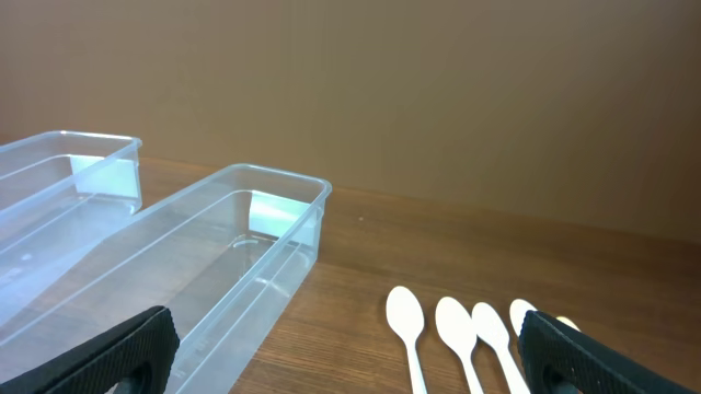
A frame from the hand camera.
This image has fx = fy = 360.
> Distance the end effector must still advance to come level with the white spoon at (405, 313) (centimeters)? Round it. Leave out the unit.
20
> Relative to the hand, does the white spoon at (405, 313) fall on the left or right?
right
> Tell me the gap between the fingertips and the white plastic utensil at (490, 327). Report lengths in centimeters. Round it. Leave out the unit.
30
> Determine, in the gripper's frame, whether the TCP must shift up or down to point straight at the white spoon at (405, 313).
down
